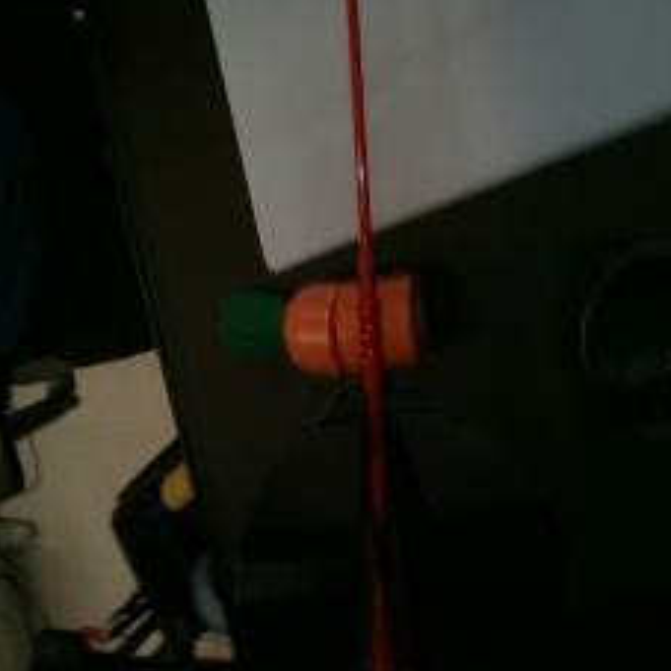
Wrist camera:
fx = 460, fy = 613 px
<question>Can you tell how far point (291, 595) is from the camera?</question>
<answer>Approximately 7.0 cm.</answer>
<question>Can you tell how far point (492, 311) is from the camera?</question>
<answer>Approximately 22.8 cm.</answer>
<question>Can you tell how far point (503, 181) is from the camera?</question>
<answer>Approximately 21.2 cm.</answer>
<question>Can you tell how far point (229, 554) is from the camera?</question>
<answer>Approximately 36.5 cm.</answer>
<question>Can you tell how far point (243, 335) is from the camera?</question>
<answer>Approximately 29.5 cm.</answer>
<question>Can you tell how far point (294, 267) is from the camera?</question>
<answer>Approximately 27.7 cm.</answer>
